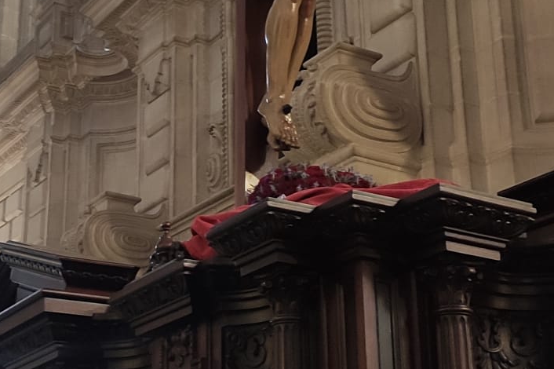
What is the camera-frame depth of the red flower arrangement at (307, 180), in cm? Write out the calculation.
Edge pixels: (247, 195), (368, 178)
Physical size across the line of sight ≈ 30.9 cm
Size in pixels = √((368 - 247)² + (195 - 178)²) = 122 px
Focal length ≈ 1210 px
Distance = focal length · physical size / size in pixels = 1210 · 30.9 / 122 = 306.5 cm
